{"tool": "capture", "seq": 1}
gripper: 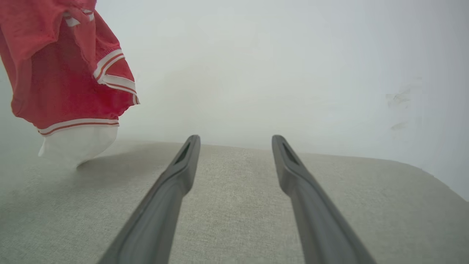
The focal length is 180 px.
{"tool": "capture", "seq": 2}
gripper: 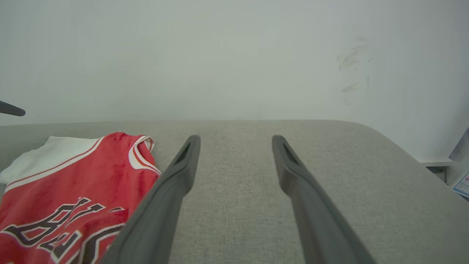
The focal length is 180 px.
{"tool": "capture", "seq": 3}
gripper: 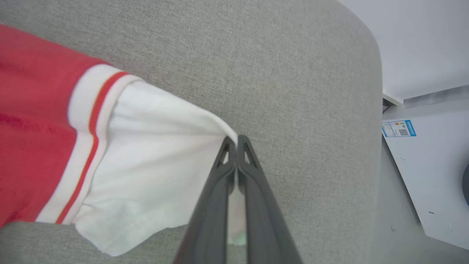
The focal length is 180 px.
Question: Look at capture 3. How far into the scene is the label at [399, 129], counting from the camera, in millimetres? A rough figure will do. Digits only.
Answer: 684

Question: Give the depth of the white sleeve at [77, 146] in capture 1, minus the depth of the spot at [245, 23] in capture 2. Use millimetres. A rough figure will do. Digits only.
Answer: -161

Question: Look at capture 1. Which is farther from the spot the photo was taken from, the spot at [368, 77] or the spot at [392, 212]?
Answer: spot at [368, 77]

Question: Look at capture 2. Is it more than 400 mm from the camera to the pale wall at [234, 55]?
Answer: Yep.

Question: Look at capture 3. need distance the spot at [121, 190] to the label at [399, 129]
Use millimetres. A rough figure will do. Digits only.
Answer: 924

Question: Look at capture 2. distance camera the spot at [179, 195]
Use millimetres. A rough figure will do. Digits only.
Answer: 78

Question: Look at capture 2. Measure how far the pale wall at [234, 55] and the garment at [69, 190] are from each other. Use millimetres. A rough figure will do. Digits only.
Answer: 469

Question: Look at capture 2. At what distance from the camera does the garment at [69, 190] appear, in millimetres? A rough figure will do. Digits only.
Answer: 222

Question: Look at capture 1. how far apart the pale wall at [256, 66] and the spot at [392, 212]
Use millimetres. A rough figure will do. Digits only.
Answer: 459

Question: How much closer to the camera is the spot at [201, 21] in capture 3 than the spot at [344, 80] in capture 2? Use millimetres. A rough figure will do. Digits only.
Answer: 376

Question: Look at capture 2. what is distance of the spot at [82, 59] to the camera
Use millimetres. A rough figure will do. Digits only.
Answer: 528

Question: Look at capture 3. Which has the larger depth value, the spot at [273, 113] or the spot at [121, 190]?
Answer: spot at [273, 113]

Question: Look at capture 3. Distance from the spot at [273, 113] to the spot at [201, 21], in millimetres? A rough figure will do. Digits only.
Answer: 113

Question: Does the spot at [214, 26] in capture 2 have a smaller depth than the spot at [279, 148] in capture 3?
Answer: Nope.

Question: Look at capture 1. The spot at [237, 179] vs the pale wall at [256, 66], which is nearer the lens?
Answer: spot at [237, 179]

